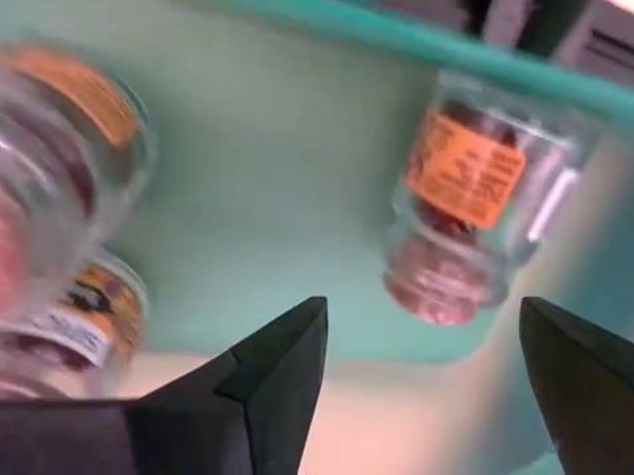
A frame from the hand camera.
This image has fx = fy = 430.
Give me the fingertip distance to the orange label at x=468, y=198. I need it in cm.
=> The gap is 3 cm.
